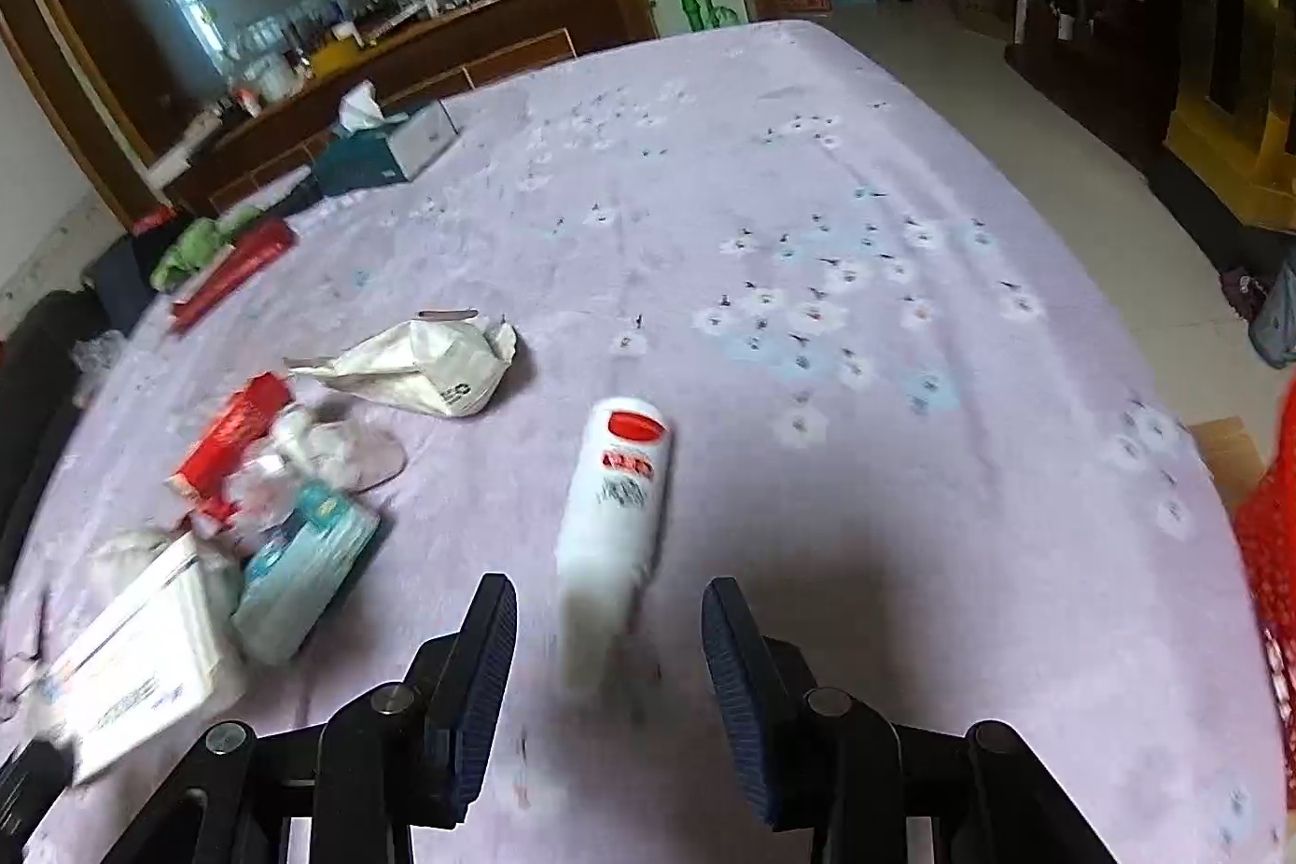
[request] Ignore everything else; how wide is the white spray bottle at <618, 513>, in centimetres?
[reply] 3.3
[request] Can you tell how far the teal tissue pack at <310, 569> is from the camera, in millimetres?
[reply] 200
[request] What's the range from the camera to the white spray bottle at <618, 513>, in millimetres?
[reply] 171
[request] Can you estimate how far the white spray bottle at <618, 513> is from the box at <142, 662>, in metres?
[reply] 0.157
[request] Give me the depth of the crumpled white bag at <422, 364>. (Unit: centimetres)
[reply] 23.0
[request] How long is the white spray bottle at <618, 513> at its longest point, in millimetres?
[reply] 100
